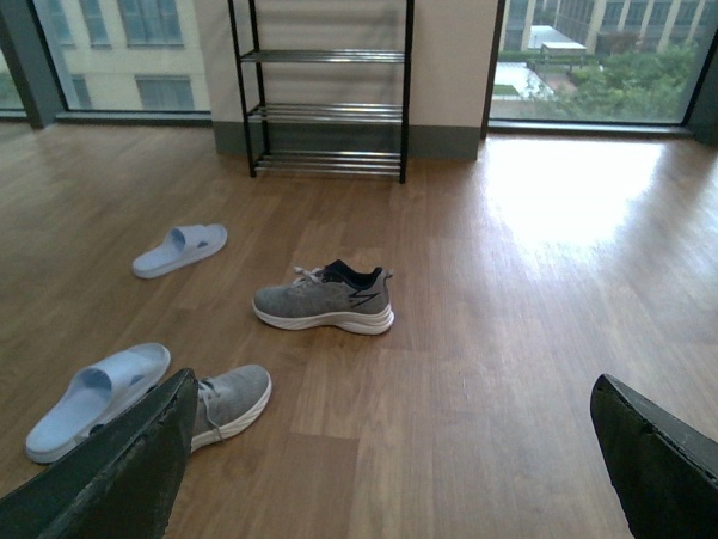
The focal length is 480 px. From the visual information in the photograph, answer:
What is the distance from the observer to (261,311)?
0.90m

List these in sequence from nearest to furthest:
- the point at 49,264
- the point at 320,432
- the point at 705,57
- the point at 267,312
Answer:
the point at 320,432, the point at 267,312, the point at 49,264, the point at 705,57

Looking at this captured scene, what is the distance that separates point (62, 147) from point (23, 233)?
2.536ft

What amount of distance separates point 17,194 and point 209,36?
78.3cm

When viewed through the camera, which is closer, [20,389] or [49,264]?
[20,389]

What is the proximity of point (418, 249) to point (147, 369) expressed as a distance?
26.55 inches

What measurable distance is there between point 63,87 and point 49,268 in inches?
56.67

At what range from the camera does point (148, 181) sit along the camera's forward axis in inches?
61.36

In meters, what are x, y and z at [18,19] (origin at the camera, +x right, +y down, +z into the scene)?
(-1.362, -1.000, 1.902)

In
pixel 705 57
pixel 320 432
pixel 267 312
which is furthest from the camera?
pixel 705 57

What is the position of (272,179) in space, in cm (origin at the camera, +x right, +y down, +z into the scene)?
(-28.4, -29.5, 157.4)

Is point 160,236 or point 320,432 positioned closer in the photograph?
point 320,432

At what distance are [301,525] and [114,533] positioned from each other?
0.59m

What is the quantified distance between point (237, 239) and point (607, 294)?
34.55 inches

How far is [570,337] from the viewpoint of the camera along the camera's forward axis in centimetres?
89.6

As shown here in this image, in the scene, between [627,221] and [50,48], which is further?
[50,48]

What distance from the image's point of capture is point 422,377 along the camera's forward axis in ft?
2.65

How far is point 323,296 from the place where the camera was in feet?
2.86

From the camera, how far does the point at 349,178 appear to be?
5.238ft

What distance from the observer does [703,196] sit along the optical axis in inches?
58.26

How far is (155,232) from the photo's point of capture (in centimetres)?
125.4

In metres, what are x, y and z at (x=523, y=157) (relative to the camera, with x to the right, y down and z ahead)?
(0.619, -0.422, 1.795)

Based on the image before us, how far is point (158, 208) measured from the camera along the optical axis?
4.519 feet
